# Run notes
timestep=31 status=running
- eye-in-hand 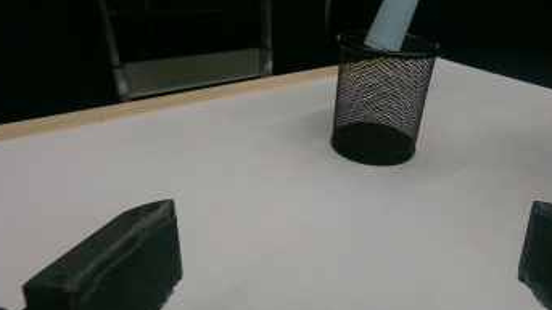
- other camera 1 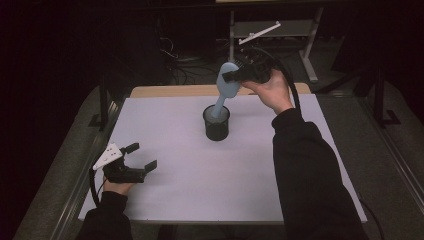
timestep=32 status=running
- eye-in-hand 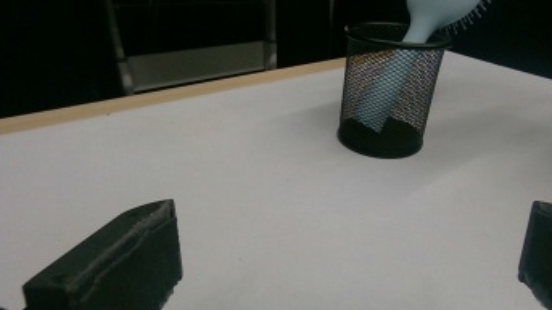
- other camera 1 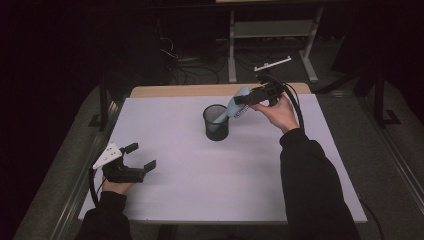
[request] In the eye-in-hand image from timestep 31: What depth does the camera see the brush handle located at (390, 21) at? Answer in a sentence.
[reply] The brush handle located at (390, 21) sits 0.275 m from the camera.
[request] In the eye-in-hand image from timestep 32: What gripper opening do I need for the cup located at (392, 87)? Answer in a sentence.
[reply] The physical width of the cup located at (392, 87) comes out to 0.074 m.
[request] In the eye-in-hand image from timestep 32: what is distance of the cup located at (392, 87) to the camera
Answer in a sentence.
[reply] The camera is separated from the cup located at (392, 87) by 0.279 m.
